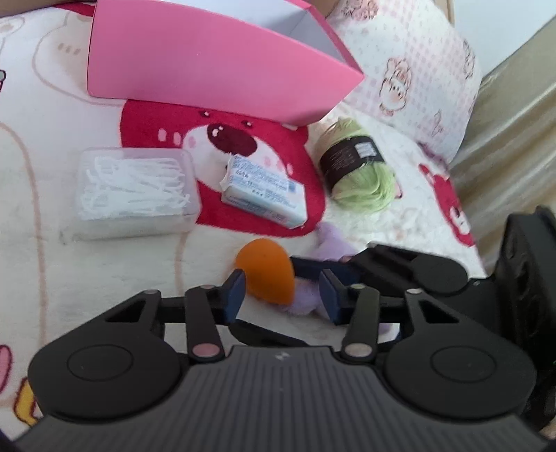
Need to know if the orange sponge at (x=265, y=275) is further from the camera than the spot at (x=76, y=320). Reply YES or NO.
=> YES
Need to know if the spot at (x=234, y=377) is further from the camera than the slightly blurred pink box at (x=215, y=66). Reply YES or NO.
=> NO
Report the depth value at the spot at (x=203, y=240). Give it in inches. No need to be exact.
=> 7in
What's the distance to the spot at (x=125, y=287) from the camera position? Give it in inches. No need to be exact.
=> 5in
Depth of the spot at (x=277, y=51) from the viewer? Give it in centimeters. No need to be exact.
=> 20cm
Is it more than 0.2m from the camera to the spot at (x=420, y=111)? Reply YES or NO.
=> YES
